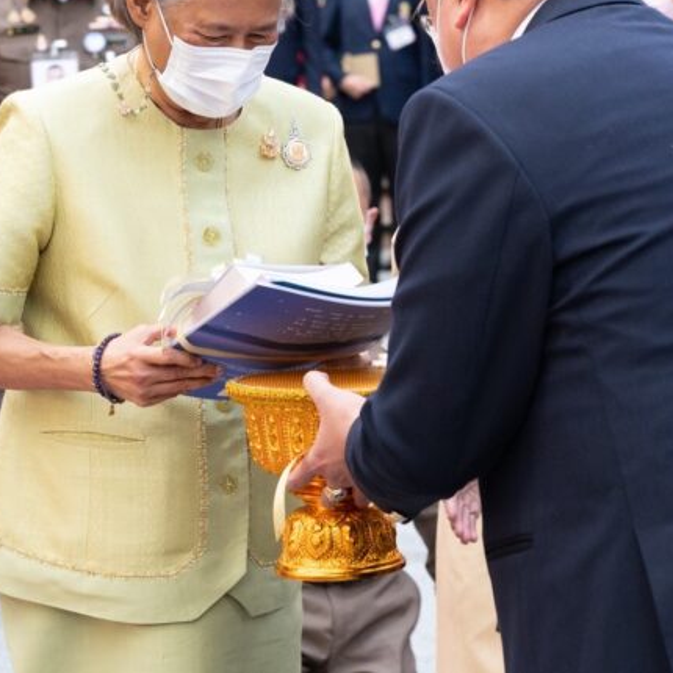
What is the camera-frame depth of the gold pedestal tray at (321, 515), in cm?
222.9
